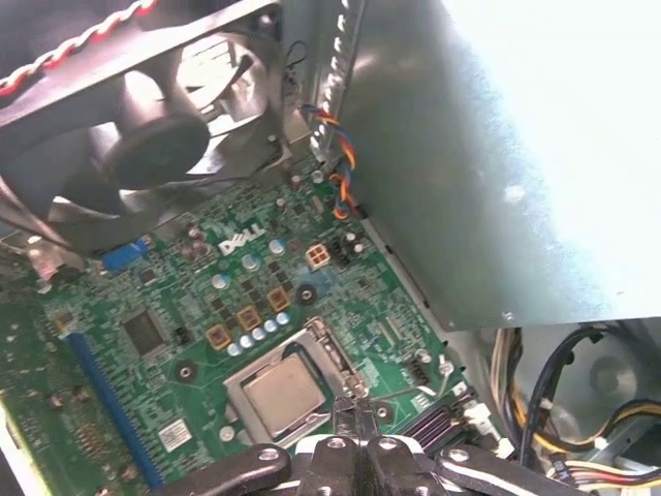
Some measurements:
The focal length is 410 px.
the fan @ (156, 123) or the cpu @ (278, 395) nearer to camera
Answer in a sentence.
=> The fan @ (156, 123) and the cpu @ (278, 395) differ in depth, and the closer of them is the fan.
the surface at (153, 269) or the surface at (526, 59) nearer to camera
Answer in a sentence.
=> The surface at (153, 269) and the surface at (526, 59) differ in depth, and the closer of them is the surface at (526, 59).
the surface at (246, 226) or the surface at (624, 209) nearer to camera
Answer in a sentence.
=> The surface at (246, 226) and the surface at (624, 209) differ in depth, and the closer of them is the surface at (624, 209).
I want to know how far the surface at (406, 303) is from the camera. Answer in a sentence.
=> From the viewpoint of this photo, the surface at (406, 303) is 9.3 inches away.
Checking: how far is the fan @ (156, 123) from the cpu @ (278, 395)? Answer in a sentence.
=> The fan @ (156, 123) and the cpu @ (278, 395) sit about 5.7 inches from each other.
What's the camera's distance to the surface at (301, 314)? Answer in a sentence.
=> Looking through the camera, the surface at (301, 314) is about 8.9 inches away.
